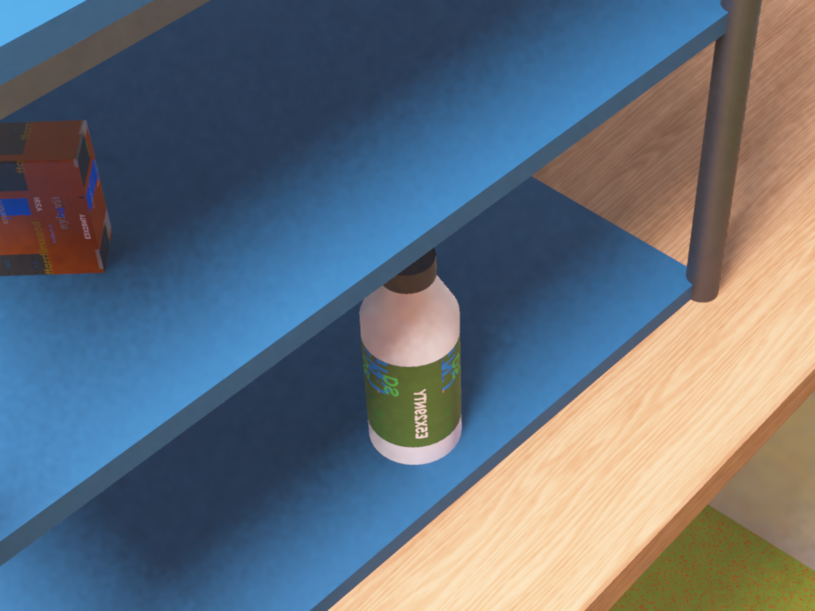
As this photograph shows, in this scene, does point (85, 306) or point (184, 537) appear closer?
point (85, 306)

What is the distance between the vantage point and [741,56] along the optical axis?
0.84m

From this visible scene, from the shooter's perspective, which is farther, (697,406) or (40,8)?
(697,406)

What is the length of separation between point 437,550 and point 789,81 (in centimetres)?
47.8

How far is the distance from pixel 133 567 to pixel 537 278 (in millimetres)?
309

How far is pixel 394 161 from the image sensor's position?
746 mm

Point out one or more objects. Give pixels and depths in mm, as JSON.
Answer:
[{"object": "bottle", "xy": [412, 365], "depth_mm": 815}]

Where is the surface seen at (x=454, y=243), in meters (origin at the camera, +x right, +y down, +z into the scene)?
(0.030, -0.040, 0.999)

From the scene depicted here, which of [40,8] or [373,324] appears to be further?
[373,324]

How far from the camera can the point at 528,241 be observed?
3.272 ft

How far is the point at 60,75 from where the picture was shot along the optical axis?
4.936ft

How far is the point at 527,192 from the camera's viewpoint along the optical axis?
1030 millimetres

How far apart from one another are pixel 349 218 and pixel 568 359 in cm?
25.0

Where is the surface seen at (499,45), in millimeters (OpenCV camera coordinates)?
(47, -134, 808)

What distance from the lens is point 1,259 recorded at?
27.25 inches

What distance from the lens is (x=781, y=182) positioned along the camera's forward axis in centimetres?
104.7

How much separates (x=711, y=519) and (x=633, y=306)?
875 mm

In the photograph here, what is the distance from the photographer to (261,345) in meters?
0.67
